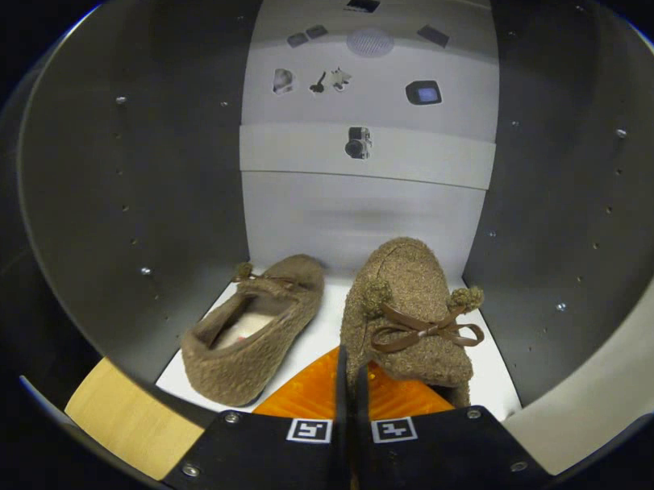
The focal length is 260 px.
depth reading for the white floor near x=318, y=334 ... 26.1 cm
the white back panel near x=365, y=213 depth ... 34.7 cm
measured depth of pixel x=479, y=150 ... 28.0 cm
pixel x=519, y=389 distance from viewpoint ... 16.8 cm
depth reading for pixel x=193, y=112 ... 21.4 cm
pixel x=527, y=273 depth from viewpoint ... 20.5 cm
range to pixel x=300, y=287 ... 25.1 cm
